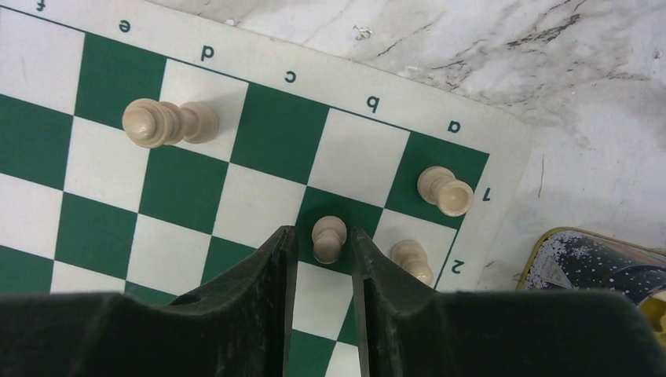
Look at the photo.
- Could you tell me how far to the left or right the rook at x=444, y=191 is from the fingers?
- 46mm right
- What lateral offset separates the pale pawn at x=329, y=236 from the gripper's fingertips?
- 3mm right
- Say how far the tool tip is from the board at x=181, y=188.
- 71mm
- Please tell me the depth of the rook at x=444, y=191 as seen from the camera.
- 126mm
